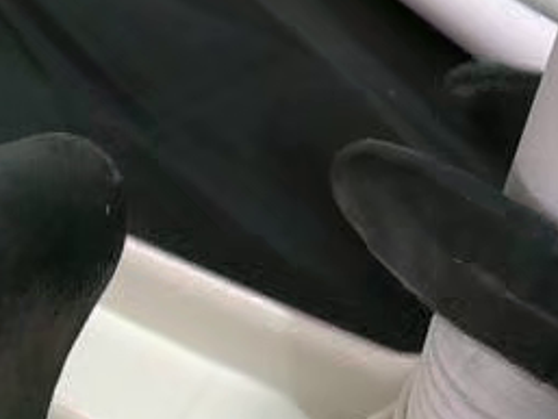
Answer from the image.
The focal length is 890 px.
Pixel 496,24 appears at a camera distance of 39 cm.
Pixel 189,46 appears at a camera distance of 41 cm.
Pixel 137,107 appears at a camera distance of 38 cm.
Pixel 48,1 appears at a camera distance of 43 cm.
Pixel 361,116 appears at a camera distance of 38 cm.
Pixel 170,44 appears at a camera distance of 41 cm.
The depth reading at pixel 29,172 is 8 cm.
